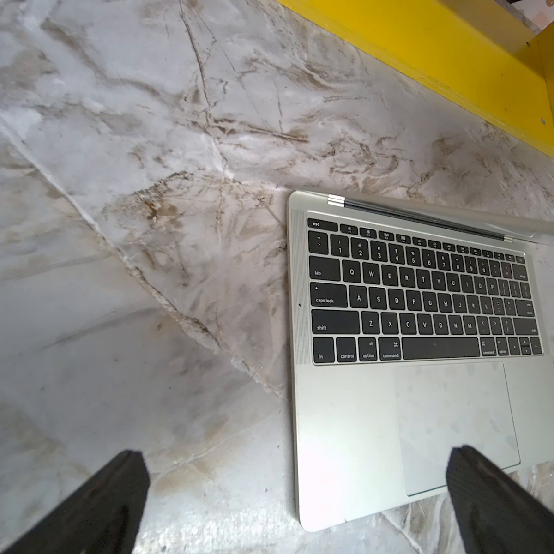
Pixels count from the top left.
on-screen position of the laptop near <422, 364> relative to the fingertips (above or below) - above
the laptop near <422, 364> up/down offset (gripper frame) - 0.081 m down
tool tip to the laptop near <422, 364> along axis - 0.141 m
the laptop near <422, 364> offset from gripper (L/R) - 0.102 m right
